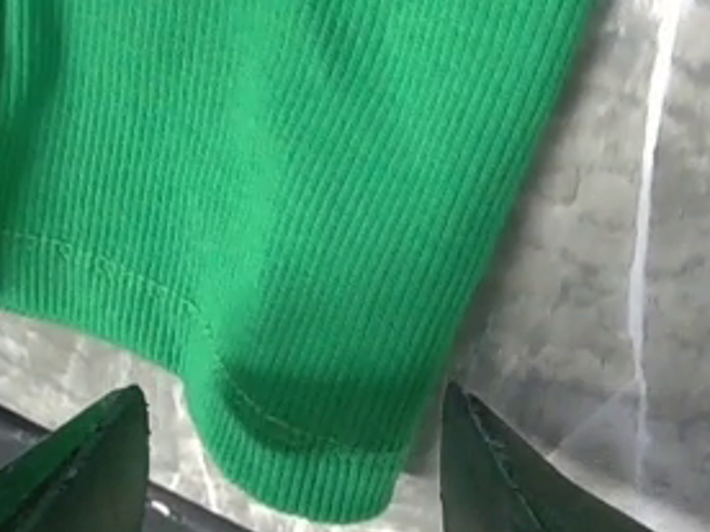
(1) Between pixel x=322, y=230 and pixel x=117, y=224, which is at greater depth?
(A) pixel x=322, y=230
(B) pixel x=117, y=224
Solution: (B) pixel x=117, y=224
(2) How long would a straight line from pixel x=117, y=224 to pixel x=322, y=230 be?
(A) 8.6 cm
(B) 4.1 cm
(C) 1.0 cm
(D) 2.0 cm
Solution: (B) 4.1 cm
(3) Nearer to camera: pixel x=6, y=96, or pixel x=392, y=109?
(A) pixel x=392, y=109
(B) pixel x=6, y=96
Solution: (A) pixel x=392, y=109
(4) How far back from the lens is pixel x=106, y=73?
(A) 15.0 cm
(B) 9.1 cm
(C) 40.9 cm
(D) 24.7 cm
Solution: (A) 15.0 cm
